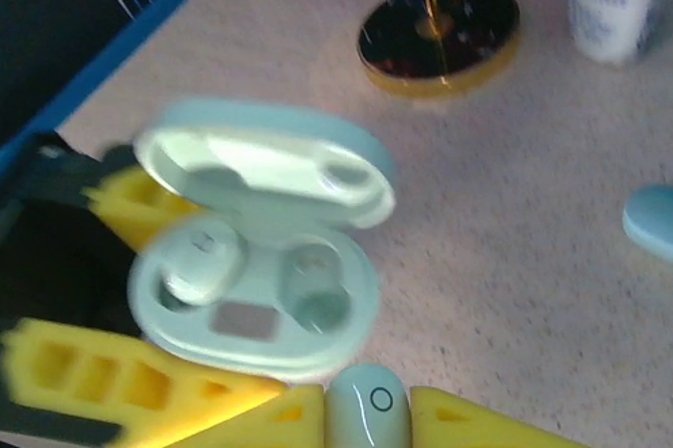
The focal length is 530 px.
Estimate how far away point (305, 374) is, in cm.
12.4
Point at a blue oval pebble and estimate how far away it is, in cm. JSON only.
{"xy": [668, 221], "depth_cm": 32.9}
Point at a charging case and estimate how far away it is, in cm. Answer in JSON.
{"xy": [289, 176], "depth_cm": 13.9}
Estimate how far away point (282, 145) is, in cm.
12.4
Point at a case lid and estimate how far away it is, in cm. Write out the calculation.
Pixel: (259, 160)
Opposite edges: (135, 150), (392, 174)
Size in pixels = √((392 − 135)² + (174 − 150)²) = 258 px
Real size ≈ 6.0 cm
Distance = focal length × real size / size in pixels = 530 × 6.0 / 258 = 12.3 cm
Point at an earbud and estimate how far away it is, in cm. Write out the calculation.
Pixel: (202, 261)
Opposite edges: (181, 301), (223, 222)
Size in pixels = √((223 − 181)² + (301 − 222)²) = 89 px
Real size ≈ 2.2 cm
Distance = focal length × real size / size in pixels = 530 × 2.2 / 89 = 13.1 cm
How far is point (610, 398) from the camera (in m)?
0.306
